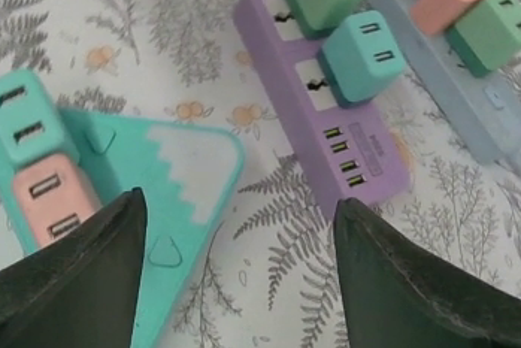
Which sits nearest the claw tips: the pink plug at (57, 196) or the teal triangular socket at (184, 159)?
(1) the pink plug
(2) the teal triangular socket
1
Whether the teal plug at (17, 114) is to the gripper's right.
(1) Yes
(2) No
2
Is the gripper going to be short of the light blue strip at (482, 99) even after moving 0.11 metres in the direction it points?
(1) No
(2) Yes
2
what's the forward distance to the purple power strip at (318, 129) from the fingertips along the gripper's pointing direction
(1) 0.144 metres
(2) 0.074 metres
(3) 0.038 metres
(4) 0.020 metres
1
